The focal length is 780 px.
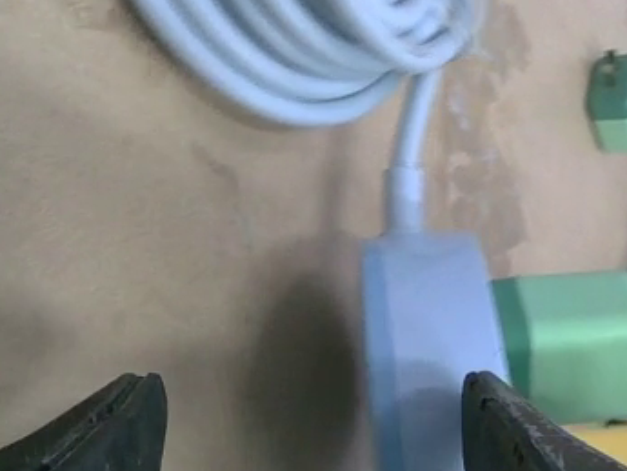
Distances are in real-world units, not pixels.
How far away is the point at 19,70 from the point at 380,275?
0.285 ft

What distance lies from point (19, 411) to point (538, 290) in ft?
0.428

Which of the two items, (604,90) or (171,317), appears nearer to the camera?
(171,317)

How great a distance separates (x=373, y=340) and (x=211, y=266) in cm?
5.0

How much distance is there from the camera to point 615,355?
7.89 inches

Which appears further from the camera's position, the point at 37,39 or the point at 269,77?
the point at 269,77

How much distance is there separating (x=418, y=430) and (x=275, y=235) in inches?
3.09

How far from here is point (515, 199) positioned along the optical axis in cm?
36.1

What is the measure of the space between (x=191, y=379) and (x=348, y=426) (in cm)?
7.4

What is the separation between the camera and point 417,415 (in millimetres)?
160

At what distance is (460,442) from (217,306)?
0.072m

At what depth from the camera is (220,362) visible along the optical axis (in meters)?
0.199

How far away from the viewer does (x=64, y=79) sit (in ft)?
0.530

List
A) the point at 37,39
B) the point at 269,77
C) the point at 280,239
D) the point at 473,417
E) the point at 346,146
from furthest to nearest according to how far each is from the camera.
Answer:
the point at 346,146 > the point at 280,239 > the point at 269,77 > the point at 37,39 > the point at 473,417

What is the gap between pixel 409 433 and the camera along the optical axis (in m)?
0.158

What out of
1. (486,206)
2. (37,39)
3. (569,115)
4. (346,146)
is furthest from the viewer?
(569,115)

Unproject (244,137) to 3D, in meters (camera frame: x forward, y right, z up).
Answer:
(0.207, -0.018, 0.026)

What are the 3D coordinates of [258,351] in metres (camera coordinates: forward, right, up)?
(0.212, -0.015, -0.032)

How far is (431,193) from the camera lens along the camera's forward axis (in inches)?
11.55

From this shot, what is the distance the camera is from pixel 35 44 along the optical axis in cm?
15.6

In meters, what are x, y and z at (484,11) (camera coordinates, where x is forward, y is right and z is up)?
(0.333, 0.073, 0.095)

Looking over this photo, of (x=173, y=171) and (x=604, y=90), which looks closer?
(x=173, y=171)

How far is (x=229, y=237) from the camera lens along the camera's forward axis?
0.663 ft
